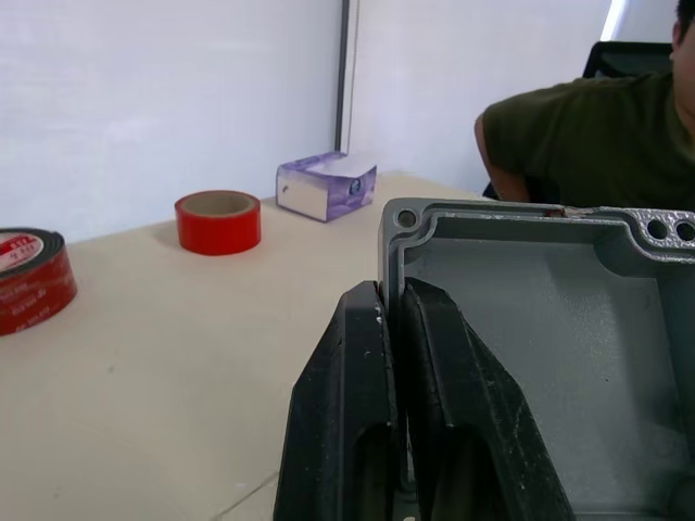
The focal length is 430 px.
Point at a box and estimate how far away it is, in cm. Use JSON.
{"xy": [324, 187], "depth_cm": 56.8}
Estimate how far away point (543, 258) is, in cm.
11.1
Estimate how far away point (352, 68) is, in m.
0.978
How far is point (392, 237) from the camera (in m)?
0.094
